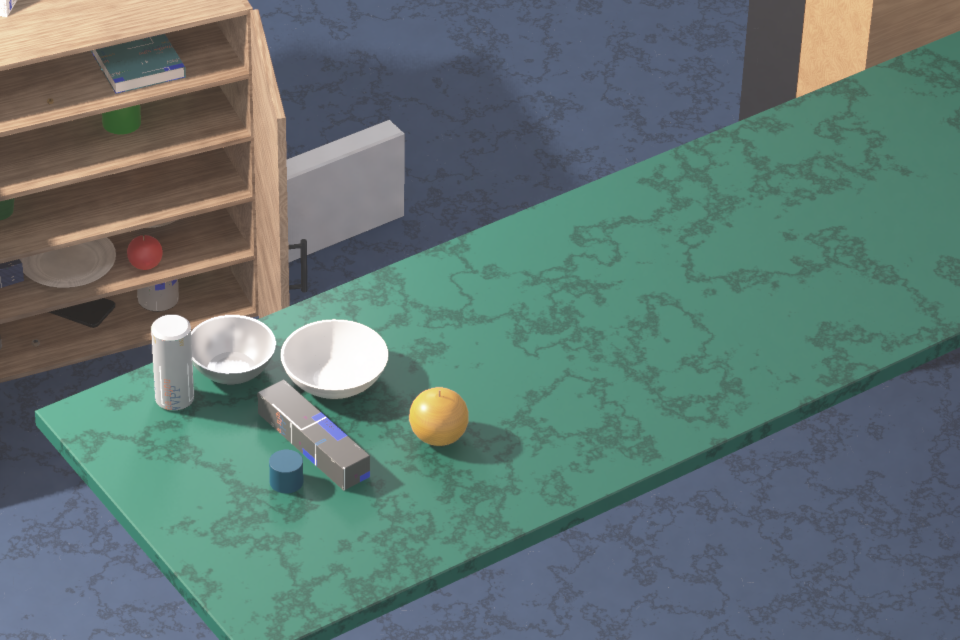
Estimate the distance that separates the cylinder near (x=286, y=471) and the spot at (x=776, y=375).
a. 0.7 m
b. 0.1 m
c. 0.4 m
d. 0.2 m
a.
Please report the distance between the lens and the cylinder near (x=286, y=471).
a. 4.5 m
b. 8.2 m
a.
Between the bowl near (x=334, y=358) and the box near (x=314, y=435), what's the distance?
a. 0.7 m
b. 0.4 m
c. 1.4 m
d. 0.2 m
d.
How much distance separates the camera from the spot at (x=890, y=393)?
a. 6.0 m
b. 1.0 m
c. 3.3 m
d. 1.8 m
a.
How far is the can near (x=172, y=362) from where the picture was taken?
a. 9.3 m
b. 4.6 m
b.
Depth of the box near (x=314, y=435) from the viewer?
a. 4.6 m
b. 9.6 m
a.
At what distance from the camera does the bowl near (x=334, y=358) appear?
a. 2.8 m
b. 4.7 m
b.
